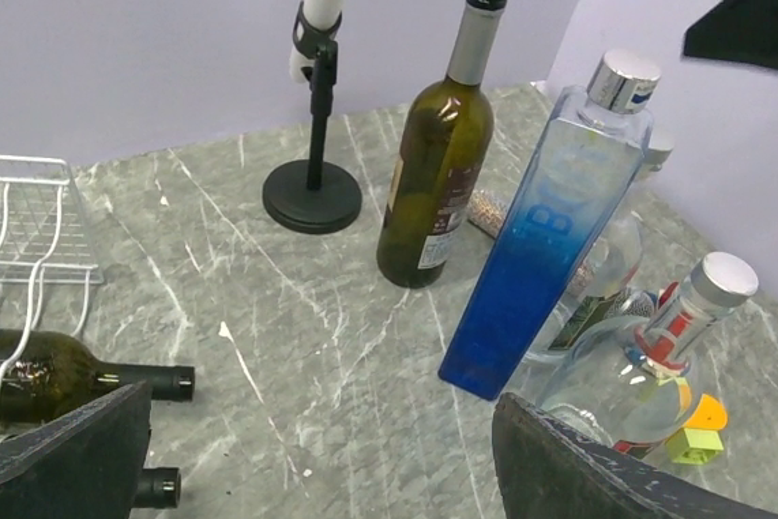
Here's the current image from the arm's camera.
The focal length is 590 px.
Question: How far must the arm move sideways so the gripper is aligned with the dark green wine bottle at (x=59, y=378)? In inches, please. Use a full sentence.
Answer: The lateral offset of the dark green wine bottle at (x=59, y=378) from the gripper fingertips is 8.3 inches left.

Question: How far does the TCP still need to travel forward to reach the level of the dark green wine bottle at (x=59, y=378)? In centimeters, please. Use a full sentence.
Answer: Moving straight along its axis, the tool tip reaches the level of the dark green wine bottle at (x=59, y=378) after 17.0 centimeters.

